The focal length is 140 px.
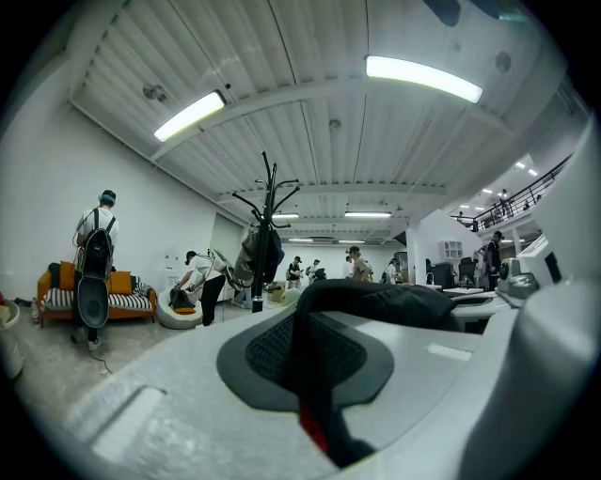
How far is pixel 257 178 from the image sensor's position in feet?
9.229

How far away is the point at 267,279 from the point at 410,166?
9.604 feet

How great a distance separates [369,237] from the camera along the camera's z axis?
14.690 ft

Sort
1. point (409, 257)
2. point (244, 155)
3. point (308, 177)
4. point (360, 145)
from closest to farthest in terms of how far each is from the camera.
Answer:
1. point (360, 145)
2. point (244, 155)
3. point (308, 177)
4. point (409, 257)

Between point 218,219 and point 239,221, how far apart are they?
2.507 ft

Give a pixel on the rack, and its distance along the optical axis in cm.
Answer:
[266, 234], 71.1 cm

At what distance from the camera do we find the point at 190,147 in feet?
5.832

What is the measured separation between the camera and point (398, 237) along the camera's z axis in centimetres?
424.4

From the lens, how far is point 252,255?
71.3 centimetres

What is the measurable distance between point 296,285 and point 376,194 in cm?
358.8

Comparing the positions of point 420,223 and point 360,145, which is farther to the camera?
point 420,223

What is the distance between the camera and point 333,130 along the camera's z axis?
1.594 m

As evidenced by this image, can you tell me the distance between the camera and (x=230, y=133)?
1.656 meters

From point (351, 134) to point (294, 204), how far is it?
243.8 cm

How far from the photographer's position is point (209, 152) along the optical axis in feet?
6.493

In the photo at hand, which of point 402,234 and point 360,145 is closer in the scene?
point 360,145

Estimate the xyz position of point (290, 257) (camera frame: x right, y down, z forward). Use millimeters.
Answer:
(-384, 666, 5245)

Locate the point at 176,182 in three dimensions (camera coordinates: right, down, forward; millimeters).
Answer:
(-2730, -1259, 2408)
